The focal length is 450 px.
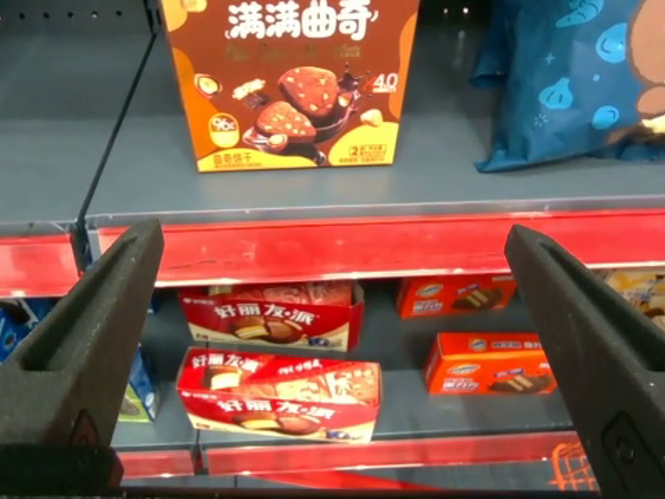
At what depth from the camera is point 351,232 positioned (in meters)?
0.292

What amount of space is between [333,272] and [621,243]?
195mm

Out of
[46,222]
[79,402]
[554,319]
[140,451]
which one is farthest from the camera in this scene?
[140,451]

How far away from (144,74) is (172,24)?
18.4 centimetres

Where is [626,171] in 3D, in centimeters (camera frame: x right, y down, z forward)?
(20.1, -5.4, 32.0)

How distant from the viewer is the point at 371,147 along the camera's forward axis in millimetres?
308

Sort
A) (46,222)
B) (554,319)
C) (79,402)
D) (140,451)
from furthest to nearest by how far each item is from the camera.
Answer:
(140,451)
(46,222)
(554,319)
(79,402)

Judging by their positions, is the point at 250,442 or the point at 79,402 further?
the point at 250,442

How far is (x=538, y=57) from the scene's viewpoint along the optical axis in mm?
292

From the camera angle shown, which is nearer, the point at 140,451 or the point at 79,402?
the point at 79,402

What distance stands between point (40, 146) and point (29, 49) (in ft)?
0.560

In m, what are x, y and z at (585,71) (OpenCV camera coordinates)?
(0.151, -0.107, 0.278)

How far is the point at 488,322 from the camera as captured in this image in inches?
28.55

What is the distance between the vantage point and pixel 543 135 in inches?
11.71

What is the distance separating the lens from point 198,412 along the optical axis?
564 millimetres

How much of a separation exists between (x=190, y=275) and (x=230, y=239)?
0.039m

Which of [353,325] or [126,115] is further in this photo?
[353,325]

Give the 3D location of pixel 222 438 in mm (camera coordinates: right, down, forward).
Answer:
(-147, 252, 594)

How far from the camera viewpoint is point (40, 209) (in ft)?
0.937

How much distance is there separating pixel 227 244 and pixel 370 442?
433 millimetres

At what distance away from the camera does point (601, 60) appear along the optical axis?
0.899 ft

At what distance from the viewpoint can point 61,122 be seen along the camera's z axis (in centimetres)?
34.5

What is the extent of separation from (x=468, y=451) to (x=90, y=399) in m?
0.656
